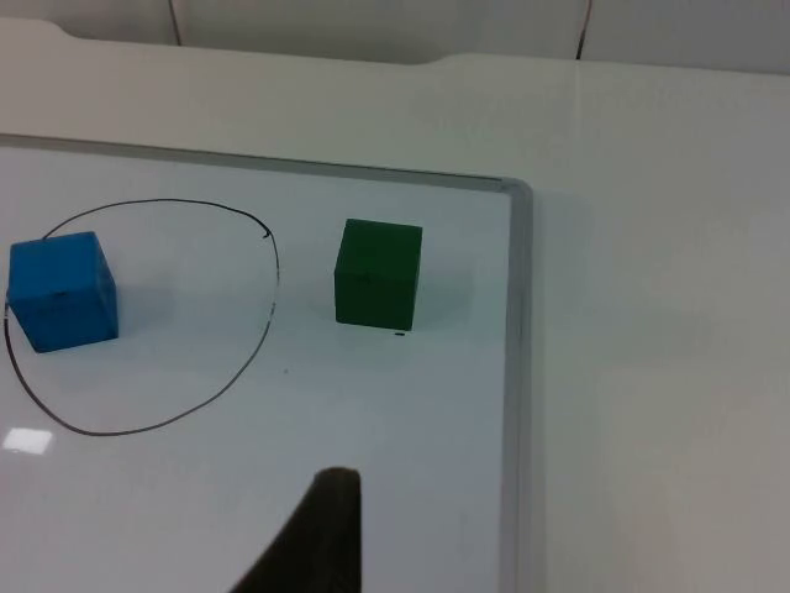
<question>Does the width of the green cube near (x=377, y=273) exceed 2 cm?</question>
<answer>Yes.</answer>
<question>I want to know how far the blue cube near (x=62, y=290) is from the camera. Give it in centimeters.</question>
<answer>43.2 cm.</answer>
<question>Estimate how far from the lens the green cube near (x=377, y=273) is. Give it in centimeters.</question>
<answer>44.6 cm.</answer>
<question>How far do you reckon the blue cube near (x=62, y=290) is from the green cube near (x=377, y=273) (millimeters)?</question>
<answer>180 mm.</answer>
